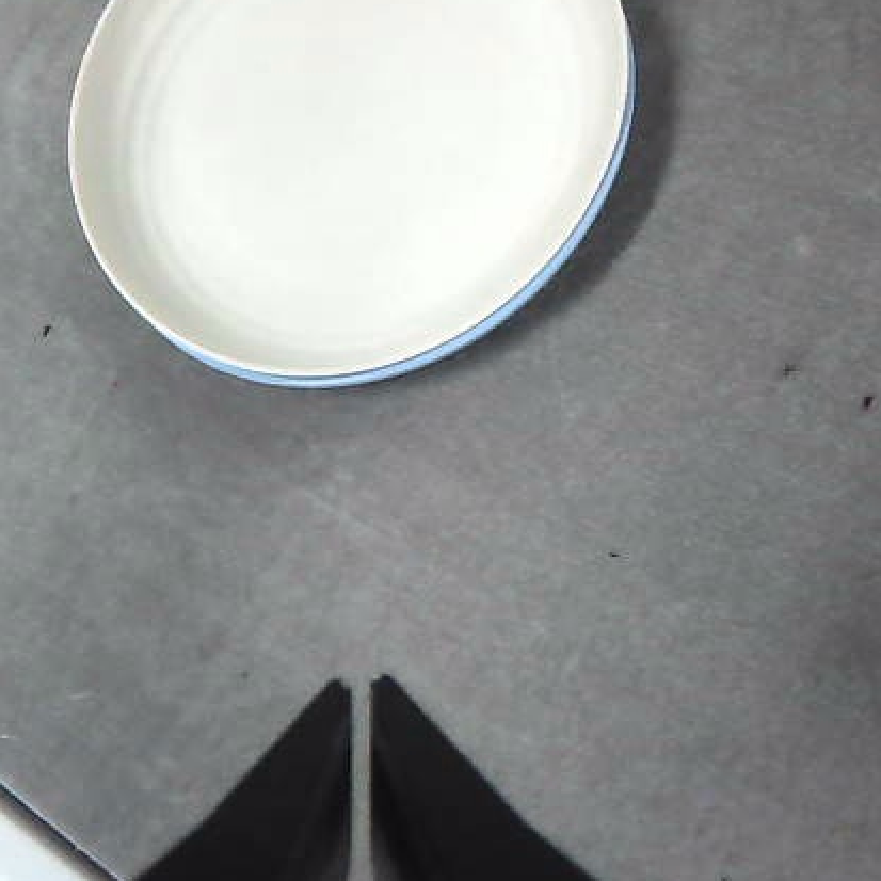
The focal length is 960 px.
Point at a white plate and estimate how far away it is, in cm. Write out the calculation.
Position in the image: (331, 167)
Edges: (73, 178), (611, 178)
Apparent size = 611 − 73 = 538 px
True size ≈ 19.7 cm
Depth = focal length × true size ÷ apparent size = 960 × 19.7 ÷ 538 = 35.2 cm
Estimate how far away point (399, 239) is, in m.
0.346
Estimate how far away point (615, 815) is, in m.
0.285
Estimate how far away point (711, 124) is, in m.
0.327
